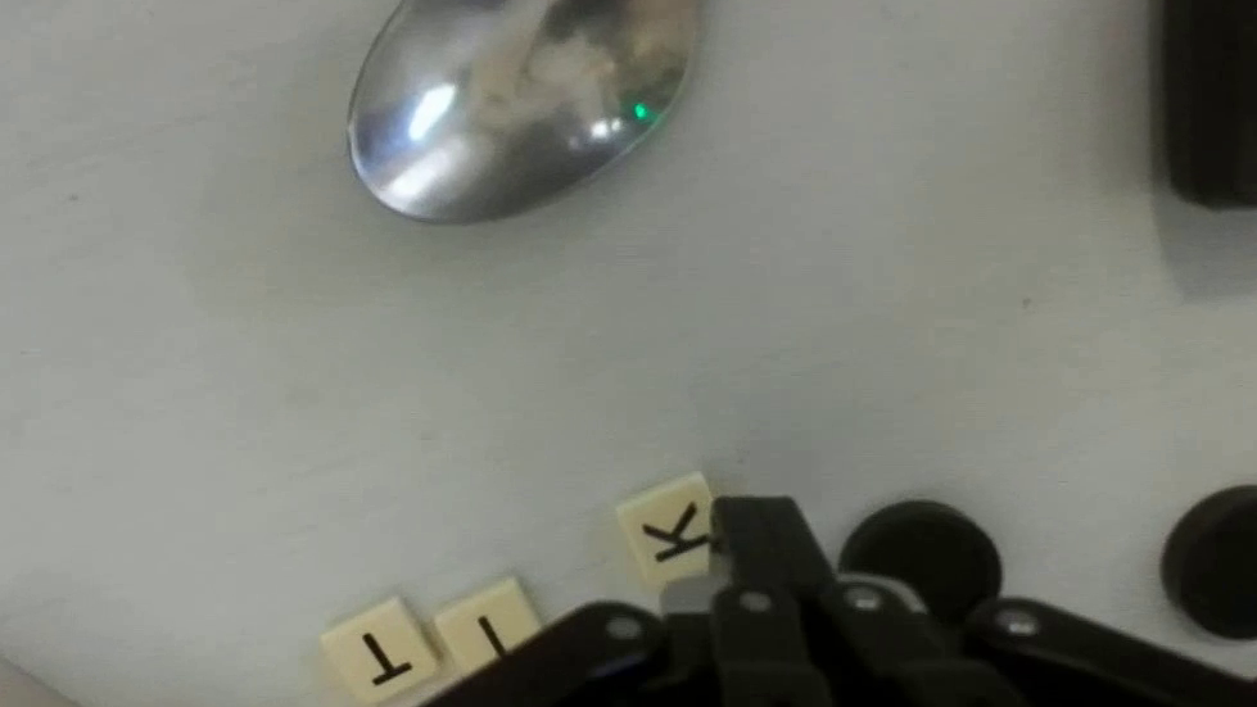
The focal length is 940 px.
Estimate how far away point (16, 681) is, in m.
0.19
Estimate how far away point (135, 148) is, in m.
0.17
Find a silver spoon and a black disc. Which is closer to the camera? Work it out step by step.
Silver spoon: at (520, 99), depth ≈ 14.4 cm
Black disc: at (928, 557), depth ≈ 18.5 cm
Comparison: 14.4 < 18.5
Closer: silver spoon
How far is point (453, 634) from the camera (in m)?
0.19
